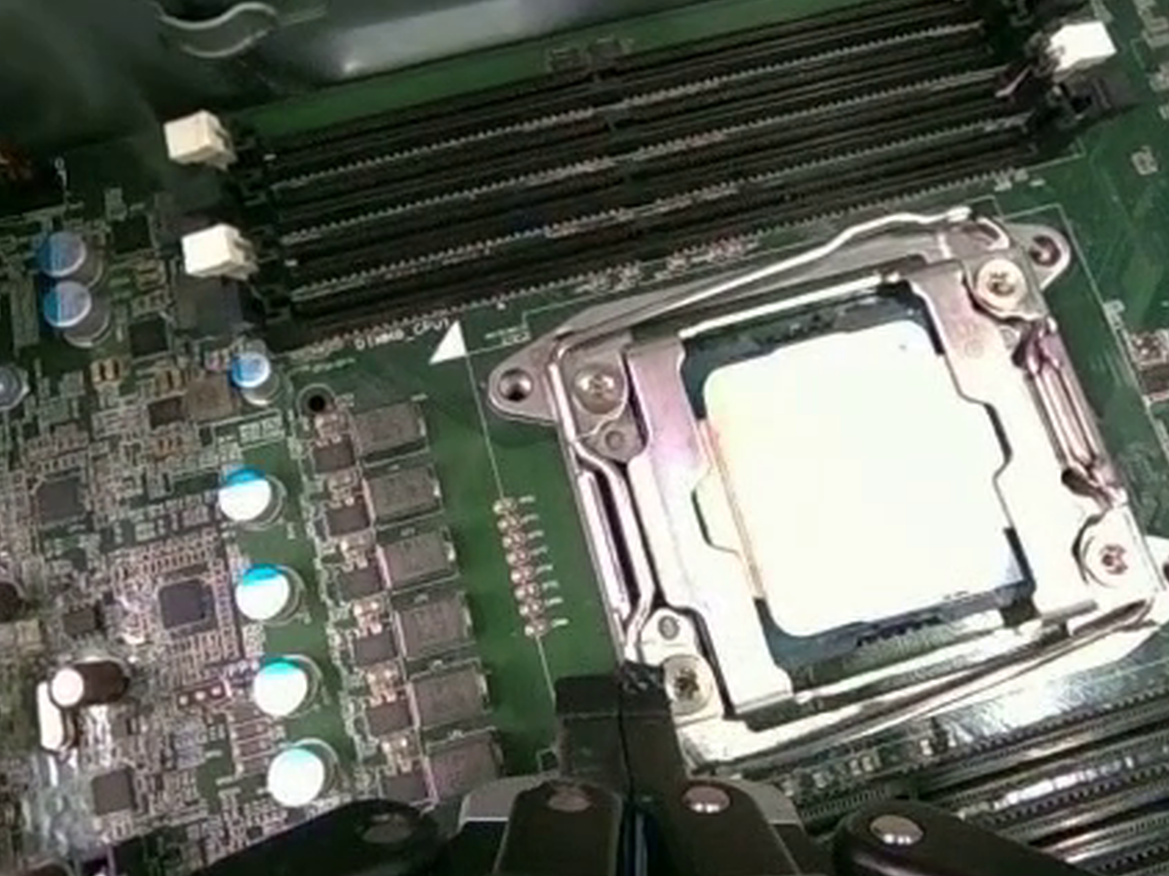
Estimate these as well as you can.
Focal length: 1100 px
How wide do my fingers need to spread to hold the cpu in centimetres? Reply in plain English. Answer: I'd estimate 4.4 centimetres.
